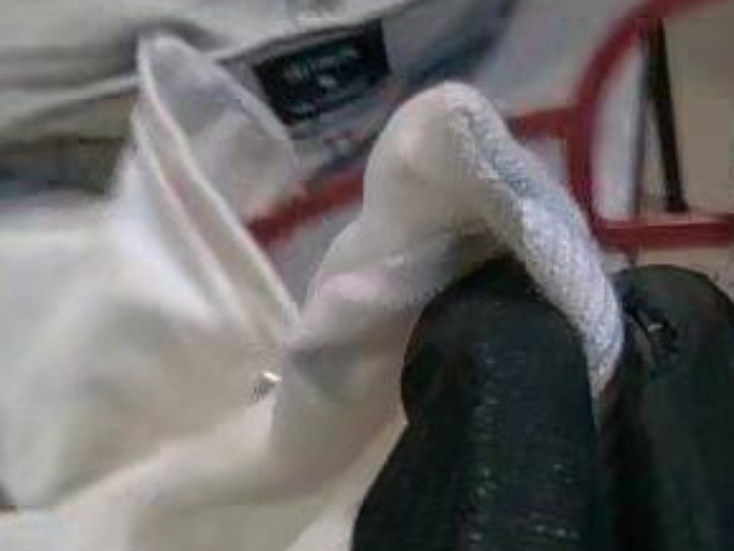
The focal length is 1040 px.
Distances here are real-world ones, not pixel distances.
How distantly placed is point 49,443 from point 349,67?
0.460 feet

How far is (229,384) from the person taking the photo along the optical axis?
0.229m

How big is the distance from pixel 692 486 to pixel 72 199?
12.07 inches

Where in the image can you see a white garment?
[184, 453]

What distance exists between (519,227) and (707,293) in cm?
1.5

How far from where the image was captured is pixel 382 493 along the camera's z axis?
0.218 feet

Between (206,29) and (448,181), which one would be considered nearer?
(448,181)

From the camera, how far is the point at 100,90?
312 mm

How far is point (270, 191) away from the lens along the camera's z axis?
1.053ft

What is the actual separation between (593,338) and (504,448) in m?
0.015

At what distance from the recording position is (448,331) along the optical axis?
74 mm

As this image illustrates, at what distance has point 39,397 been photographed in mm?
257

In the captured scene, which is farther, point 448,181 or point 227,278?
point 227,278

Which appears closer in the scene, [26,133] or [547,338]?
[547,338]

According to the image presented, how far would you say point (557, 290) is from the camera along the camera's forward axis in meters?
0.075

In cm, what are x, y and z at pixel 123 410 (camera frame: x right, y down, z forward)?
(-5.4, 3.0, 24.4)

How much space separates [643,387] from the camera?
70mm

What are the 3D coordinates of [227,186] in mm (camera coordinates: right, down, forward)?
(-40, -26, 307)
